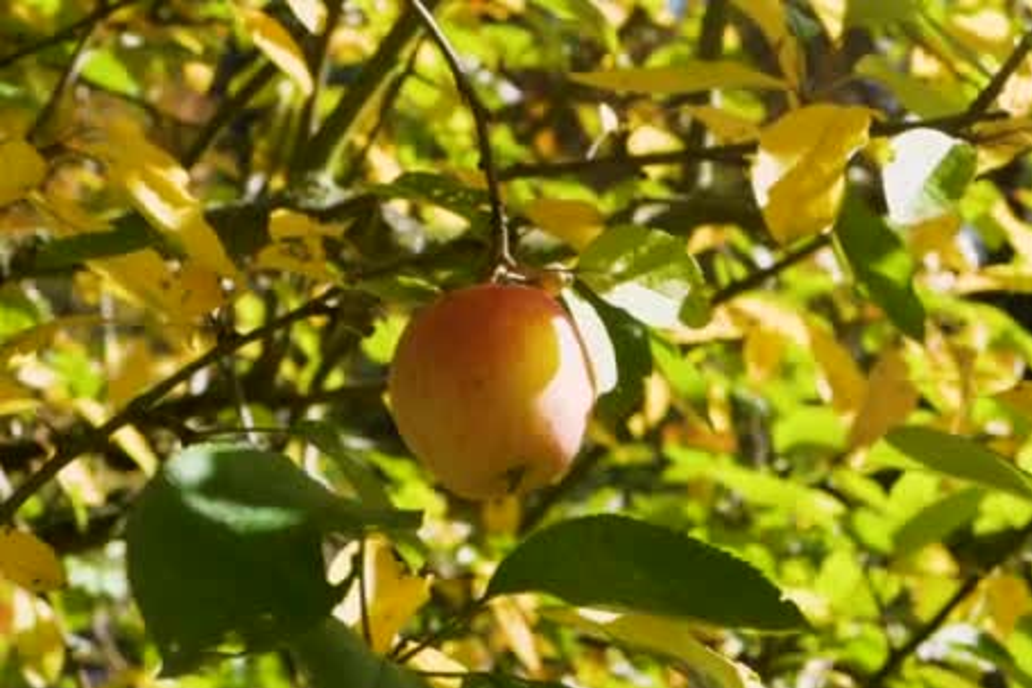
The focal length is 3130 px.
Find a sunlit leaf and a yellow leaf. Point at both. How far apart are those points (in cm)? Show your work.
Sunlit leaf: pixel (643, 573), depth ≈ 90.3 cm
Yellow leaf: pixel (682, 655), depth ≈ 96.1 cm
Offset across the image ≈ 3.1 cm
Depth offset = 96.1 − 90.3 = 5.8 cm
Straight-line distance = √(offset across the image² + depth offset²) = √(3.1² + 5.8²) = 6.6 cm
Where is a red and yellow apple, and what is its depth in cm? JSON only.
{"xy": [492, 390], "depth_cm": 101.3}
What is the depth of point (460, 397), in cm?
100.7
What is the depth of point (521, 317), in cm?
101.9
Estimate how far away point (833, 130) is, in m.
1.087
